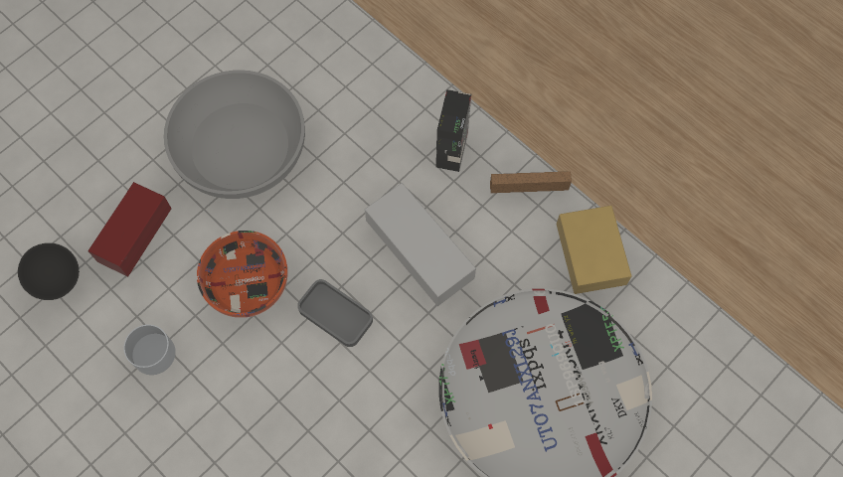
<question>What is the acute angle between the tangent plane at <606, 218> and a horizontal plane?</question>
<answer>Roughly 0°</answer>
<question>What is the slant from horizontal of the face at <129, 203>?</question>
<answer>Roughly 0°</answer>
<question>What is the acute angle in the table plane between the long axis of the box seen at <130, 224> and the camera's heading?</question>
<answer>Roughly 26°</answer>
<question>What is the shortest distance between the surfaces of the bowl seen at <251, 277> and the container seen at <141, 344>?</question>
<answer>Roughly 4.9 cm</answer>
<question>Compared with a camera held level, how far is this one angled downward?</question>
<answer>Roughly 68°</answer>
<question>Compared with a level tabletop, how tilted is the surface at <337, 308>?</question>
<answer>Roughly 0°</answer>
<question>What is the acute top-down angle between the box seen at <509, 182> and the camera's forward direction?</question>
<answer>Roughly 88°</answer>
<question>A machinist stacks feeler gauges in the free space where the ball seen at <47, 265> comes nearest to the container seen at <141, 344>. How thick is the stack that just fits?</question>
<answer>Roughly 8.1 cm</answer>
